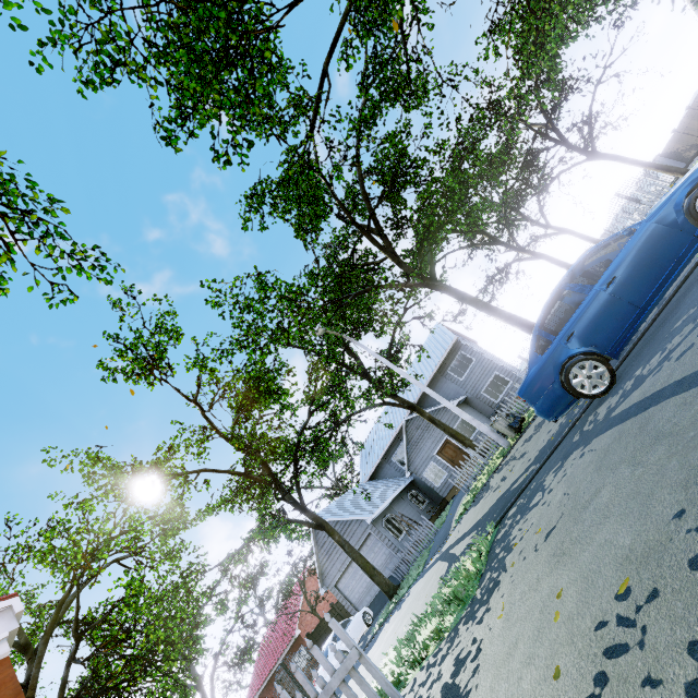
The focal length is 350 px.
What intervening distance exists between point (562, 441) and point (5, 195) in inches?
382

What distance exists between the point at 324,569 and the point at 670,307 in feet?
82.2

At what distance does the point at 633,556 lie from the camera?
6.12ft

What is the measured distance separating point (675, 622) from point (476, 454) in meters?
17.5

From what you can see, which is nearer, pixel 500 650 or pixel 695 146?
pixel 500 650

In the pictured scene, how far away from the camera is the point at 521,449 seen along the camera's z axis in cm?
1005

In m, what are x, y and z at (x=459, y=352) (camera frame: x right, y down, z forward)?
(8.72, 0.30, 27.48)

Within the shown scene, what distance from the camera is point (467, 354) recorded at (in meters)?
27.2

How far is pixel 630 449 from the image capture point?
2.88 m

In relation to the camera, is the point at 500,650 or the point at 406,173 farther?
the point at 406,173

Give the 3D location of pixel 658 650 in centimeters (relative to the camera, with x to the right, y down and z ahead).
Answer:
(115, 112, 130)

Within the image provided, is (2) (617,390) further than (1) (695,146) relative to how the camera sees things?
No

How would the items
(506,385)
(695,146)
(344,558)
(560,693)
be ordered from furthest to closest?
(695,146) > (506,385) > (344,558) > (560,693)

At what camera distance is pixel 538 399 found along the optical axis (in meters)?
5.55

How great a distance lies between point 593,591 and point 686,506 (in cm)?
72

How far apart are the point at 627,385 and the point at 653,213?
2.62 meters

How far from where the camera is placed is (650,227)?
4.90 metres

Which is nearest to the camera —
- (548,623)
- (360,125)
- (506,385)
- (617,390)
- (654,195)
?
(548,623)

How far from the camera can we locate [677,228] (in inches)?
187

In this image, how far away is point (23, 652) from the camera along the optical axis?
1357 cm

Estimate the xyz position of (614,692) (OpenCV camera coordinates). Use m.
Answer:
(1.04, 1.34, 1.36)

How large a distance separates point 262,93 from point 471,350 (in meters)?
24.7

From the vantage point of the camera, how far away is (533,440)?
915cm
